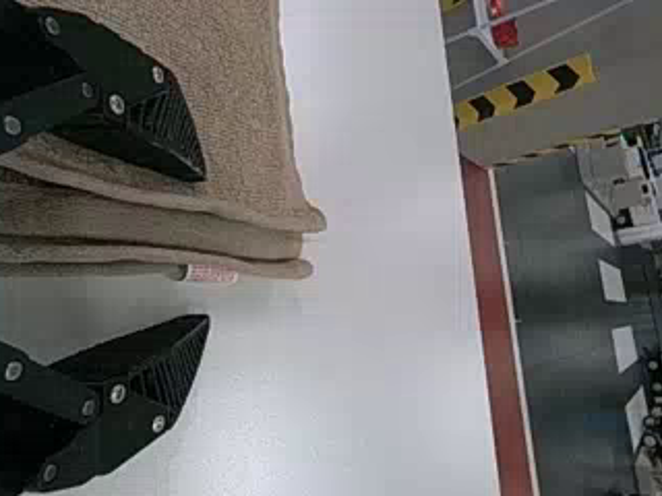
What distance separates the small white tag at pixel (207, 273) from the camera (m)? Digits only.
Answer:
0.21
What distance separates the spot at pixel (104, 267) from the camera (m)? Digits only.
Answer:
0.18
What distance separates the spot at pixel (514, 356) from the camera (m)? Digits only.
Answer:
2.85
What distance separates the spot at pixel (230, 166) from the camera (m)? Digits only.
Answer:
0.24
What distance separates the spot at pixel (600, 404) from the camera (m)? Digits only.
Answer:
4.32
